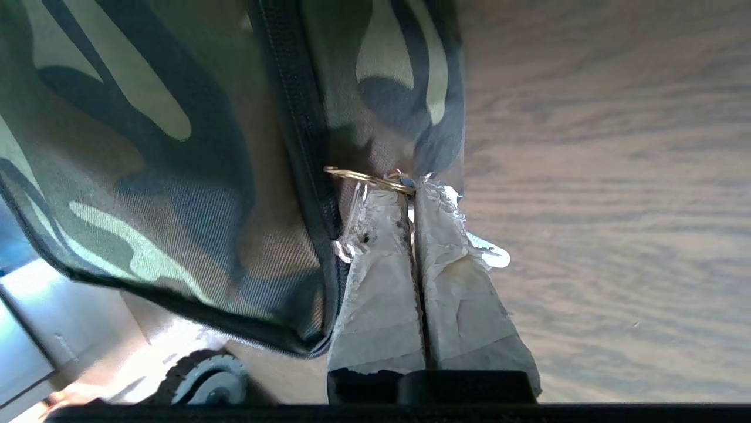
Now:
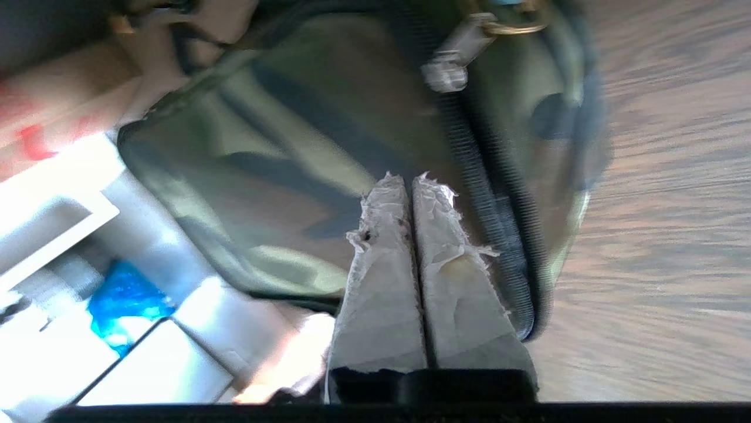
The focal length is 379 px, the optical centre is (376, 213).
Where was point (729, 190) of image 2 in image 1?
[549, 255]
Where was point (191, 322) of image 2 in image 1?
[18, 293]
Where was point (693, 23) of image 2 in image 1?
[543, 92]
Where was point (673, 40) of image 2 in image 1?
[527, 102]
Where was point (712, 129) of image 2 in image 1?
[544, 195]
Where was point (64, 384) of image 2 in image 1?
out of view
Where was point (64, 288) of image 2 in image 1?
out of view
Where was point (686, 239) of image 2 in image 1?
[511, 295]
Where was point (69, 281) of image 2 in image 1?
out of view
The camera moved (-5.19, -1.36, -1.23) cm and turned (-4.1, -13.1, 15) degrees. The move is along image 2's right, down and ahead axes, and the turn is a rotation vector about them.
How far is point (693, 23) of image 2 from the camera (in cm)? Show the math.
Match in image 1: (543, 92)
Lens distortion: small
With the camera's turn undone = (543, 92) rotated by (4.1, 13.1, -15) degrees = (617, -16)
Disparity in x = 617 − 693 = -76 px
Pixels from centre = 617 − 376 = 241 px
Depth = (focal length × move right − pixels from centre × move ahead) ÷ disparity = (379 × (-5.19) − 241 × (-1.23)) ÷ (-76) = (-1967.01 − (-296.43)) ÷ (-76) = -1670.58 ÷ (-76) = 22.0 cm
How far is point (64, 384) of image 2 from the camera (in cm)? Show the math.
Match in image 1: out of view, so can't triangulate
Depth by eye ≈ 182.1 cm
